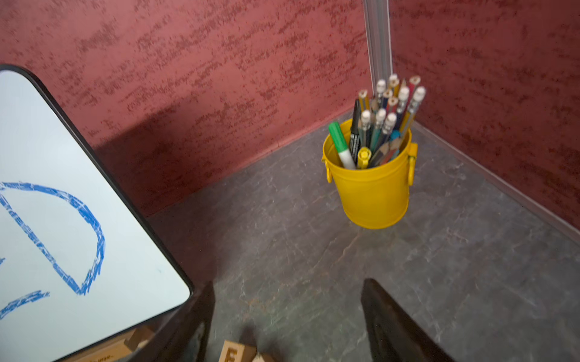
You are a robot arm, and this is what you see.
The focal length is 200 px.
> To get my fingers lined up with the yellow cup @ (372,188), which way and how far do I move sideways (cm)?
Laterally, the yellow cup @ (372,188) lies away from the gripper tips by 9.3 cm to the right.
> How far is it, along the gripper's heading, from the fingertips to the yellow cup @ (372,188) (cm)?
Looking down the gripper's axis, the fingertips are behind the yellow cup @ (372,188) by 13.6 cm.
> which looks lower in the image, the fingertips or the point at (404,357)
In the image, the point at (404,357) appears lower than the fingertips.
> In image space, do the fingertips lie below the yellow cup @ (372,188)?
Yes.
